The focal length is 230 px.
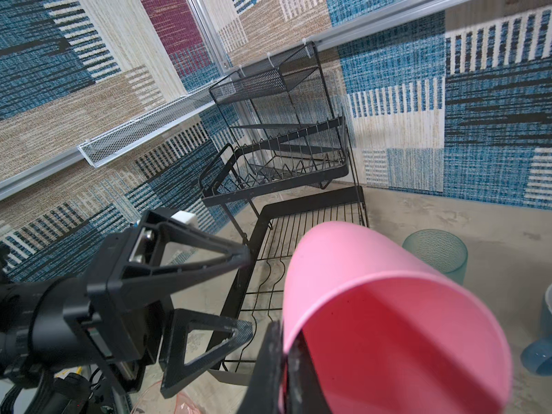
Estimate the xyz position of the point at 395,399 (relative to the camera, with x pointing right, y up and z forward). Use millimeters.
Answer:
(57, -85, 109)

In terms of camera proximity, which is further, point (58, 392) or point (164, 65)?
point (164, 65)

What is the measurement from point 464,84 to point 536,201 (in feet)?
0.884

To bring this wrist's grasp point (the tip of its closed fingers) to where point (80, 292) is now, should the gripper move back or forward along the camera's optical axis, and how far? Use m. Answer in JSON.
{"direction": "forward", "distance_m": 0.052}

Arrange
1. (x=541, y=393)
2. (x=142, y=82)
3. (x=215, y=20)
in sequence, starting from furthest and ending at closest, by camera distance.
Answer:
(x=215, y=20), (x=142, y=82), (x=541, y=393)

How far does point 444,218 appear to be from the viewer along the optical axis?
1.635ft

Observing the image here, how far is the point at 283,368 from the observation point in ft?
0.242

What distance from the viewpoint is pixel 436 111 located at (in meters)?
0.484

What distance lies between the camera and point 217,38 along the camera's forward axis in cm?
76.5

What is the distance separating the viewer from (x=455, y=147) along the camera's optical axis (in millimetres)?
498

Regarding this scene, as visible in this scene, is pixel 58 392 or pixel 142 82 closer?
pixel 58 392

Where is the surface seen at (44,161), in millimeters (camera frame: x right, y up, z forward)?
(-535, 98, 553)

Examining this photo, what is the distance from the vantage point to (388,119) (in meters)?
0.560

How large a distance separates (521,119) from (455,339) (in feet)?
1.691

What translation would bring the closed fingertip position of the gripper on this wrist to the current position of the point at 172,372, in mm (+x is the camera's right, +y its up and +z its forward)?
(-87, -75, 96)

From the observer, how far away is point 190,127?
2.587 ft

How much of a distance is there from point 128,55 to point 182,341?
0.734m

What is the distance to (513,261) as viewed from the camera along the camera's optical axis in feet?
1.259

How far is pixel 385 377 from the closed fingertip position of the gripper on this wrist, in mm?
64

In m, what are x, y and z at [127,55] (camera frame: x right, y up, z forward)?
(-0.404, 0.386, 0.644)

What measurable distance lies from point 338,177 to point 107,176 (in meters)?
0.648

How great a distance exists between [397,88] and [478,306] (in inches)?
21.54

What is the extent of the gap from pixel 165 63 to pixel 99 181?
376 millimetres

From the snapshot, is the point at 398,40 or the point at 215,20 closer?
the point at 398,40

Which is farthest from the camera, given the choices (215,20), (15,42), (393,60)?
(215,20)

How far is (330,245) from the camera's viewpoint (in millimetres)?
105

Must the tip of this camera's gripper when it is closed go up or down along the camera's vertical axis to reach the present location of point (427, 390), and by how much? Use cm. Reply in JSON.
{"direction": "down", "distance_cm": 2.8}
